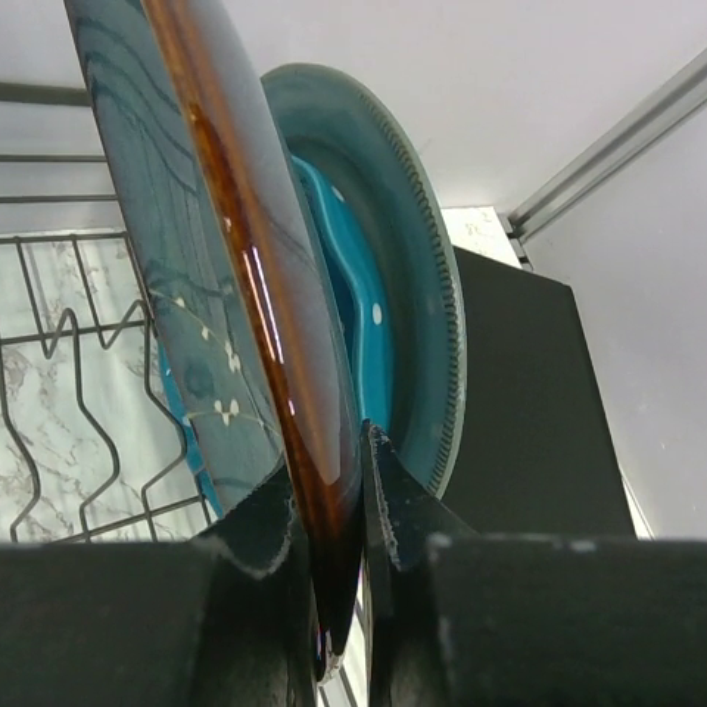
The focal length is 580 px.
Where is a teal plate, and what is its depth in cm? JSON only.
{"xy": [333, 124], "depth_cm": 21.1}
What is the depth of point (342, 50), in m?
0.31
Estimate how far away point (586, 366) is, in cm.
55.2
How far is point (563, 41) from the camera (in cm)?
37.1
